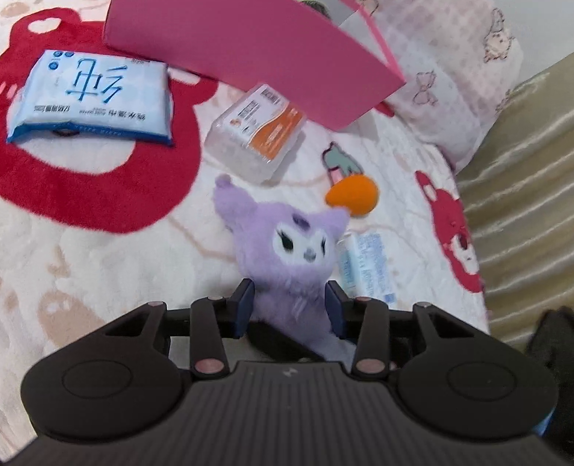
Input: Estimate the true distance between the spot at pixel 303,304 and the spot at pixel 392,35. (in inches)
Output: 18.0
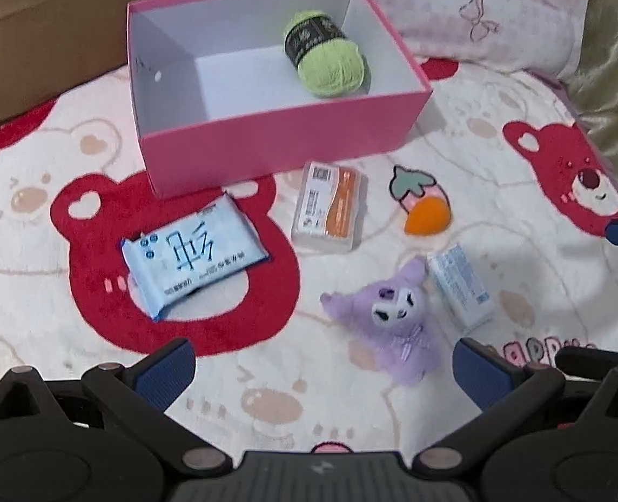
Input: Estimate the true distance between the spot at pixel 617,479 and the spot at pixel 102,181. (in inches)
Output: 18.1
